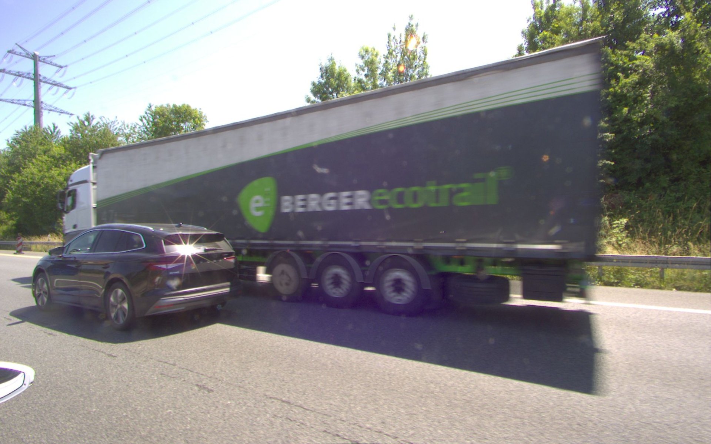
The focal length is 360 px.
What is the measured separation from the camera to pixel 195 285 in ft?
18.2

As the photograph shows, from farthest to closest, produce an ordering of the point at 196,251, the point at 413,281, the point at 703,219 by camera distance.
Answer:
the point at 703,219 > the point at 413,281 > the point at 196,251

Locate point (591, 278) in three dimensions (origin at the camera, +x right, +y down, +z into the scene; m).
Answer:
(3.44, 0.69, 5.30)

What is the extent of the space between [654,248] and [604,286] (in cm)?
881

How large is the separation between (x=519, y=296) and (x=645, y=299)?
4400 mm

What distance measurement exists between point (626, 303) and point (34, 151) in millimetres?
65143

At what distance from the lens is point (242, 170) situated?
27.2 feet

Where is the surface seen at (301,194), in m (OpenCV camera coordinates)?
(-1.12, -0.67, 7.40)

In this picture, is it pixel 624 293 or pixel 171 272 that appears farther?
pixel 624 293

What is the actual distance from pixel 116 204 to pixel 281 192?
6.77m

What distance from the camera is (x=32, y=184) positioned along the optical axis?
125 ft

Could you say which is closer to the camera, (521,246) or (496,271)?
(521,246)

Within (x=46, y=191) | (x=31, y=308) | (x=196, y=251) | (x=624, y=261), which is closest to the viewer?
(x=624, y=261)

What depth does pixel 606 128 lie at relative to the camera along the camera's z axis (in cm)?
473

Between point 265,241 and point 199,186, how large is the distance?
2649 millimetres

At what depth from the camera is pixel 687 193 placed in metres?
13.3

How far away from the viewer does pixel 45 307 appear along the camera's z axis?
271 inches

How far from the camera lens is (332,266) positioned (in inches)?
284

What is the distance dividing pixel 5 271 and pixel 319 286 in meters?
13.9

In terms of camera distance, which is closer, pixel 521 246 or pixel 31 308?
pixel 521 246

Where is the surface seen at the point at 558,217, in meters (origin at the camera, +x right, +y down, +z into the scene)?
(2.82, -0.15, 5.06)

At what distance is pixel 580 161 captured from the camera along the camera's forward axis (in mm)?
4886

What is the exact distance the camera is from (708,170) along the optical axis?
13492mm
